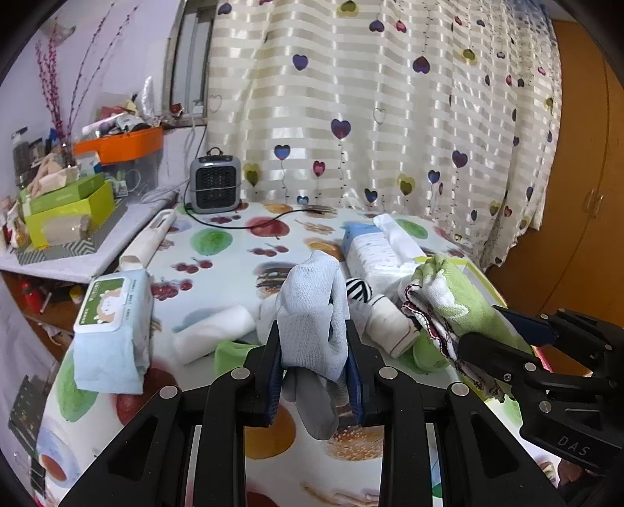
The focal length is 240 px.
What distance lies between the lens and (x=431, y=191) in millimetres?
721

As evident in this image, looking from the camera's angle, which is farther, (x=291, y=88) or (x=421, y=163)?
(x=421, y=163)

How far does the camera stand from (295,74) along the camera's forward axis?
49.3 cm

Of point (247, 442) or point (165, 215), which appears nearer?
point (247, 442)

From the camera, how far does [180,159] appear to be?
0.637 m

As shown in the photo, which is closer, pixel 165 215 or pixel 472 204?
pixel 165 215

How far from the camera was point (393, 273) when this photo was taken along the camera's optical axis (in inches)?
12.28

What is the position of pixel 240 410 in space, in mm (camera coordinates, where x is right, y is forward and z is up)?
(-23, 64, -46)

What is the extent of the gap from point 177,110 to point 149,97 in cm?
12.6

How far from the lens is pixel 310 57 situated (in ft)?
1.549

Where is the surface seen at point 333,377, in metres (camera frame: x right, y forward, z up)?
(0.009, 0.089, -0.045)

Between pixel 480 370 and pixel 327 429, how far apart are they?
95 mm

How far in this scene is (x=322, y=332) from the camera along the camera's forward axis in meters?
0.095

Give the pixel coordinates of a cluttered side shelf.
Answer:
(66, 218)

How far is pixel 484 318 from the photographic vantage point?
0.338 feet

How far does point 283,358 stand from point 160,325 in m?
0.248

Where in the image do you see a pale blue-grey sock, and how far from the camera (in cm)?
(312, 316), 9.9 cm

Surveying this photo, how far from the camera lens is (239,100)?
0.491 meters

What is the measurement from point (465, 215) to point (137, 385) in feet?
3.514

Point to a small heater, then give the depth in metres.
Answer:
(215,187), 0.487 metres

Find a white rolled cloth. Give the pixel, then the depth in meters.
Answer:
(213,335), 0.241 meters
